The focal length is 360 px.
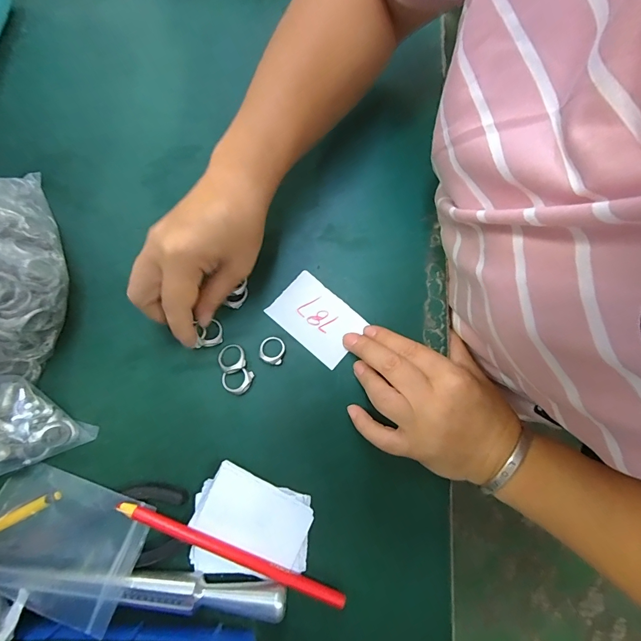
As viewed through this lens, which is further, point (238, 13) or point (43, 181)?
point (238, 13)

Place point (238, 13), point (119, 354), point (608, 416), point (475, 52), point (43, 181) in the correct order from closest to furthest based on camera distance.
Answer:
1. point (608, 416)
2. point (475, 52)
3. point (119, 354)
4. point (43, 181)
5. point (238, 13)

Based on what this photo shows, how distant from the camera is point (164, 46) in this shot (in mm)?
370

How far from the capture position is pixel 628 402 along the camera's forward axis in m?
0.152

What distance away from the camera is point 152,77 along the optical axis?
0.364 metres

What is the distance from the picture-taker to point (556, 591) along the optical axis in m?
0.944

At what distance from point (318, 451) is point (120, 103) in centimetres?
38.3

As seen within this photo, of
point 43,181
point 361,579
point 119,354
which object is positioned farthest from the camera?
point 43,181

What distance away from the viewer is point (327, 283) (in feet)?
1.024

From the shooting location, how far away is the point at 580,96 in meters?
0.154

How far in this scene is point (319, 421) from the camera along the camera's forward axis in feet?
0.923

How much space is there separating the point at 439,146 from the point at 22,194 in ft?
1.150

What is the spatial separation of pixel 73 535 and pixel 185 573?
0.087 metres

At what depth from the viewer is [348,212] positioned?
0.320 meters

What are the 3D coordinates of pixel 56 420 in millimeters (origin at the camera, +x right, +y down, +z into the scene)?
(-203, 77, 278)

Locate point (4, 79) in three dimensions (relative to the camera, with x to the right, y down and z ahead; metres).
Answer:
(-0.322, -0.246, 0.369)

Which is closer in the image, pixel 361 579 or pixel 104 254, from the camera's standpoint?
pixel 361 579

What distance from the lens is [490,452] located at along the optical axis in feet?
0.819

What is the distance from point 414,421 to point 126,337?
23.5cm

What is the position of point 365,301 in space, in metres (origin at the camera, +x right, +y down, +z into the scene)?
(0.038, -0.016, 0.309)

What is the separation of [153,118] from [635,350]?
0.412 metres

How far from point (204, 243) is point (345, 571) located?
10.02 inches

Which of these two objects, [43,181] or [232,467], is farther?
[43,181]
